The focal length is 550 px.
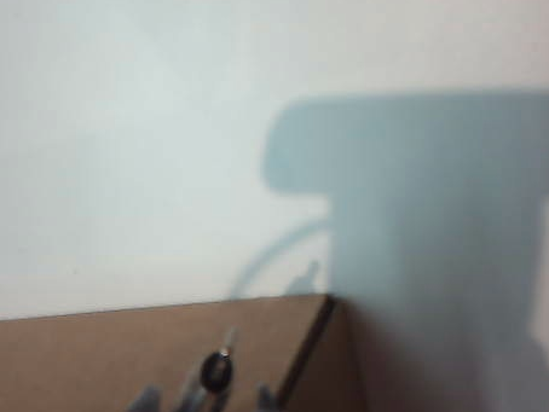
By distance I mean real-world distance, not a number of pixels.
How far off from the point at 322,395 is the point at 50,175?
116 millimetres

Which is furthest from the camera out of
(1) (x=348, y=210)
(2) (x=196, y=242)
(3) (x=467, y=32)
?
(2) (x=196, y=242)

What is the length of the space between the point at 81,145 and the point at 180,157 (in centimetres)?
3.7

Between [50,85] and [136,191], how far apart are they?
0.044m

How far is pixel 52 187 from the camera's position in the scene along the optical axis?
0.188 m

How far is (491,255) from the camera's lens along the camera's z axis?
5.70 inches

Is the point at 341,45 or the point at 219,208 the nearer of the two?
the point at 341,45

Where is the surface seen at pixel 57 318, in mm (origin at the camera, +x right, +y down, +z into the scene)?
(-79, 41, 200)

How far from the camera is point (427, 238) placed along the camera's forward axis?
149 millimetres

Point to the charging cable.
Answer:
(215,370)

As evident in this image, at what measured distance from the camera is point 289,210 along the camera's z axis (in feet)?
0.526

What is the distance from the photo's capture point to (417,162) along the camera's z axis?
0.472 ft

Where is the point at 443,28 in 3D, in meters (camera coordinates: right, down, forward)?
(0.041, -0.043, 0.133)

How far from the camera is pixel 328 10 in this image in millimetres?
140

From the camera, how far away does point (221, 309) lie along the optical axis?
170mm

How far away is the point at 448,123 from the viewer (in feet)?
0.455

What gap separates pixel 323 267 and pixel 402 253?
0.92 inches

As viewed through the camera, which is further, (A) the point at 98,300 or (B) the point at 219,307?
(A) the point at 98,300
